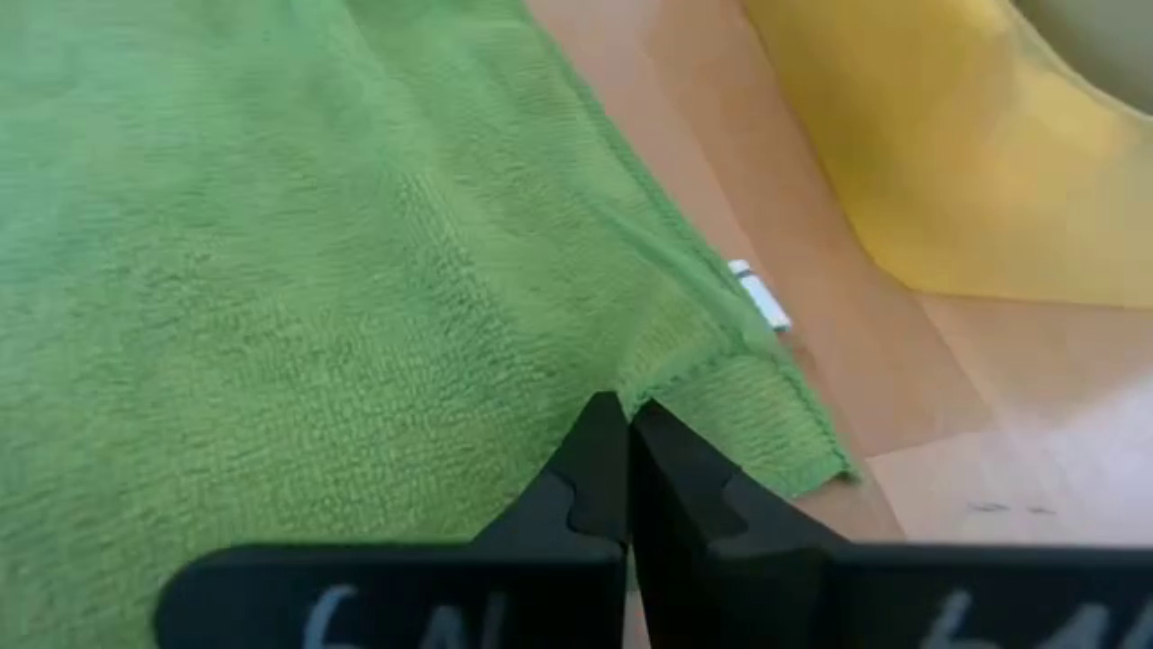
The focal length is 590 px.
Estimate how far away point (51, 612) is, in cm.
8.7
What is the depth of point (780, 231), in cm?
17.3
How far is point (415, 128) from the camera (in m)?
0.154
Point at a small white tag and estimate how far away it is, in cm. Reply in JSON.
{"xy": [761, 298], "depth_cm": 15.0}
